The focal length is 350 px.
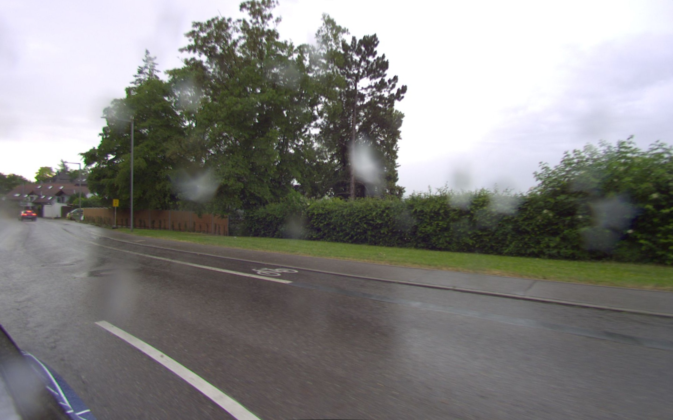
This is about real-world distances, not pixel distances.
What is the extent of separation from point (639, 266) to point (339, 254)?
30.1 ft

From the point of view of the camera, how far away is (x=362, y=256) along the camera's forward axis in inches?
477

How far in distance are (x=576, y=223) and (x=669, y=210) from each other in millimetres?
2160

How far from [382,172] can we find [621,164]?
2434cm

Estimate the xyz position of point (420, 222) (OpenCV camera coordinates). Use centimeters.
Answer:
(375, 54, 1472)

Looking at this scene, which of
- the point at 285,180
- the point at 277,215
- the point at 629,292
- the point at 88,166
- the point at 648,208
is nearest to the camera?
the point at 629,292

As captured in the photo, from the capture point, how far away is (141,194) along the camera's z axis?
3203 cm

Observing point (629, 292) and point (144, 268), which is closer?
point (629, 292)

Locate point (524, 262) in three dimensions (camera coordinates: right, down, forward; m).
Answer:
(5.73, 1.55, 10.34)

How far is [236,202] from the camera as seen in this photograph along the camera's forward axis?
2089cm

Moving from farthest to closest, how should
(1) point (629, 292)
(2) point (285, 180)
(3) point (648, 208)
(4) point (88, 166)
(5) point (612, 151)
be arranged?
(4) point (88, 166) → (2) point (285, 180) → (5) point (612, 151) → (3) point (648, 208) → (1) point (629, 292)

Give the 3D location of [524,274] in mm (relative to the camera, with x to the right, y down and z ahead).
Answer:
(4413, 1469, 7975)

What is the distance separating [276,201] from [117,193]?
718 inches

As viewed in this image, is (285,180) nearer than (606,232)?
No

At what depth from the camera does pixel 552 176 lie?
11.8 m

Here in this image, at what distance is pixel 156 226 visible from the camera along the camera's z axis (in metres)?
33.3

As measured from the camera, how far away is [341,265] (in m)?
10.3

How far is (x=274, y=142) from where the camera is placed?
21.5 metres

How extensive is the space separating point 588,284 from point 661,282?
1.35 meters

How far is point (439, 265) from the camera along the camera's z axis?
31.0ft

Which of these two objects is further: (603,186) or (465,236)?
(465,236)

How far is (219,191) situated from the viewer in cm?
2312

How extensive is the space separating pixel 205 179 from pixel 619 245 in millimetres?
18580
